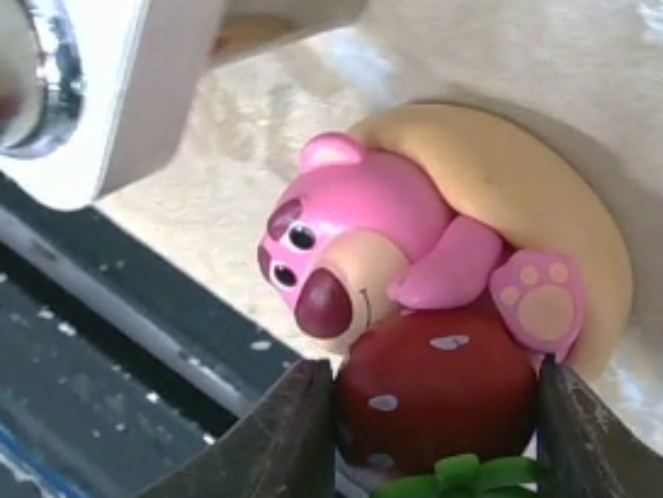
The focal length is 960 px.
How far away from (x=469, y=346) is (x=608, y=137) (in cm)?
4.4

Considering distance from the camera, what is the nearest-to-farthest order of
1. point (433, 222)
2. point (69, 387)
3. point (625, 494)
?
point (625, 494) < point (433, 222) < point (69, 387)

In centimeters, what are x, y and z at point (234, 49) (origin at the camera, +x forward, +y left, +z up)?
(14.8, 1.4, 3.0)

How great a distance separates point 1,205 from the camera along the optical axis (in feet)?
0.881

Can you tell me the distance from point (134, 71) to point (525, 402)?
0.069 metres

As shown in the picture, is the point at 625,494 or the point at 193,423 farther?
the point at 193,423

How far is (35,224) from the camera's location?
263 millimetres

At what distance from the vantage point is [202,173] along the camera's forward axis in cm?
21.2

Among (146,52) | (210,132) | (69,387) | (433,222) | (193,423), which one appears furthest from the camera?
(69,387)

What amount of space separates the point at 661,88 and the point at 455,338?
5.1 centimetres

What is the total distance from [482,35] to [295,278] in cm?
5.1

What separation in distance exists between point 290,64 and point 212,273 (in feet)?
0.193

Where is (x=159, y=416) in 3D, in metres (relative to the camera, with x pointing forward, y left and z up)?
(0.257, 0.045, -0.044)

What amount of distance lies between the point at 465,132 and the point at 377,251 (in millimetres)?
26

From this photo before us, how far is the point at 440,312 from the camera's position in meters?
0.141

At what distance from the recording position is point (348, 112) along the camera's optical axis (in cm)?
18.2

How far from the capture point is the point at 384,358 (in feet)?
0.441

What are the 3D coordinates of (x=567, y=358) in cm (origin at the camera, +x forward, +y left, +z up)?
(14.4, -3.6, -1.7)

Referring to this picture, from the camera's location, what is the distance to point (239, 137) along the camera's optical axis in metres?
0.201

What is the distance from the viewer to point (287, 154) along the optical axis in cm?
19.5

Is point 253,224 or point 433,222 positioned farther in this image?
point 253,224

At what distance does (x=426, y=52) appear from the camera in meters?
0.166

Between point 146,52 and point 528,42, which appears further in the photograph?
point 528,42
